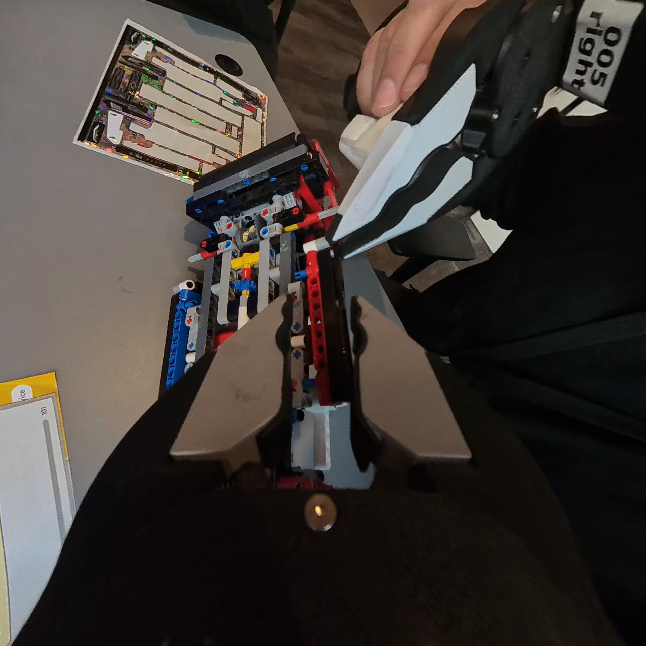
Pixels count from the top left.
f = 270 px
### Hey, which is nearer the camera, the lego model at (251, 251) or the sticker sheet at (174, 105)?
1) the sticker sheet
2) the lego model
2) the lego model

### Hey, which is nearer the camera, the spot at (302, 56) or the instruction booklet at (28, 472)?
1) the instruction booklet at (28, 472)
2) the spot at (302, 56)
1) the instruction booklet at (28, 472)

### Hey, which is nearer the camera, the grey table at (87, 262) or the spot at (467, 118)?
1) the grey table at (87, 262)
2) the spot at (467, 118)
2) the spot at (467, 118)

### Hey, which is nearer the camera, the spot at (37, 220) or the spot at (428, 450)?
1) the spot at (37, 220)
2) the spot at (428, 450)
2) the spot at (428, 450)

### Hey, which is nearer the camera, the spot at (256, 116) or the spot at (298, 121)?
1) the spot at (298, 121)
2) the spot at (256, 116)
2) the spot at (256, 116)

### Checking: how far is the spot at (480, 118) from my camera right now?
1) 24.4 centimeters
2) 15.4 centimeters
2) 15.4 centimeters

